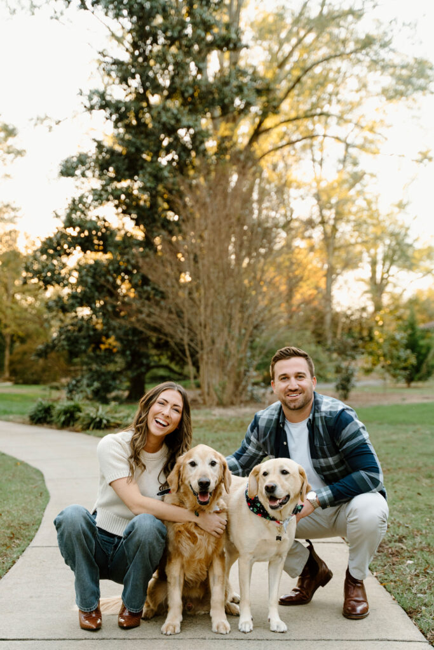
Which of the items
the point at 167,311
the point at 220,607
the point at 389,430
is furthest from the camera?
the point at 167,311

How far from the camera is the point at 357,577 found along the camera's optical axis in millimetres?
3400

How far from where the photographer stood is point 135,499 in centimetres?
330

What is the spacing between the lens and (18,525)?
5102 mm

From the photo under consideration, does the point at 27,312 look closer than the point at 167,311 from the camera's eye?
No

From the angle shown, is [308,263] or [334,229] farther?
[334,229]

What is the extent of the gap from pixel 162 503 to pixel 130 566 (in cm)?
37

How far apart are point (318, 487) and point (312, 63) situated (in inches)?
758

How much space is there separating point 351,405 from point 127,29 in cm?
1168

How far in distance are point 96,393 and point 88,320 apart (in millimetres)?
2029

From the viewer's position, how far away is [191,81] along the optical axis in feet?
50.9

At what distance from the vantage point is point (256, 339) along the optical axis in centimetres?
1434

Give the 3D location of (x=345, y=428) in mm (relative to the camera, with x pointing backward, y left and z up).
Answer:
(-3584, -793, -634)

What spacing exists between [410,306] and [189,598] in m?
30.7

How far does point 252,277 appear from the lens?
13.5 metres

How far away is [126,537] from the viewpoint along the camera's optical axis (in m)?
3.16

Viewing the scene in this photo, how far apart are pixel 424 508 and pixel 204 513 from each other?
3385mm

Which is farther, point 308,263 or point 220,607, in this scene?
point 308,263

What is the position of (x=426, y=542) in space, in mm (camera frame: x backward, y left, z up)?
(-4699, -1689, -1753)

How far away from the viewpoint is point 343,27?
1928 centimetres

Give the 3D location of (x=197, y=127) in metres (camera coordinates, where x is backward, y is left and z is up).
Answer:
(-15.08, 0.49, 5.10)

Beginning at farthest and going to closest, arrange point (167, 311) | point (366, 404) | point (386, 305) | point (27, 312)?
point (386, 305), point (27, 312), point (366, 404), point (167, 311)

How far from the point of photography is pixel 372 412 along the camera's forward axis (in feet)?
48.2
